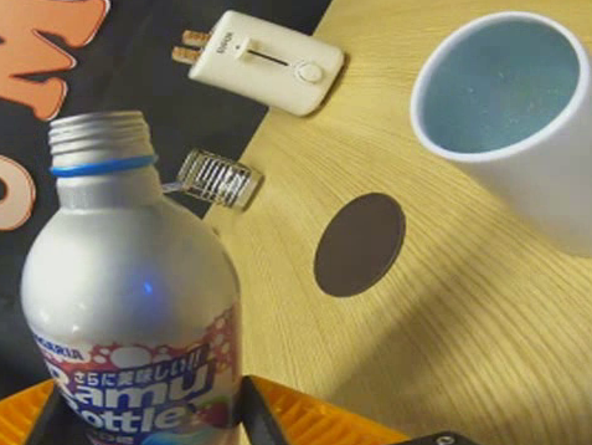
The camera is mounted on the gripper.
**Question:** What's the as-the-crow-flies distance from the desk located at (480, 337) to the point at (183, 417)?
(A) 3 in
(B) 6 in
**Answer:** (B) 6 in

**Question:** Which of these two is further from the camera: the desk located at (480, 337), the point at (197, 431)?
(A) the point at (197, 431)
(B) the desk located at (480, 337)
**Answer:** (B) the desk located at (480, 337)

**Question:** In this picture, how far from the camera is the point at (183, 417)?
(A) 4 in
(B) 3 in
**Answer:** (A) 4 in

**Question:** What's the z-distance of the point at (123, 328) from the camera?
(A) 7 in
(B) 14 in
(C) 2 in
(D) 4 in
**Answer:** (D) 4 in

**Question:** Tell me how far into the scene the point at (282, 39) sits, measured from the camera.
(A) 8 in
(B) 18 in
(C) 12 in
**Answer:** (B) 18 in

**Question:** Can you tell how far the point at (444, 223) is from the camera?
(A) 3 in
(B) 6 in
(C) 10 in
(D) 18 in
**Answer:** (C) 10 in

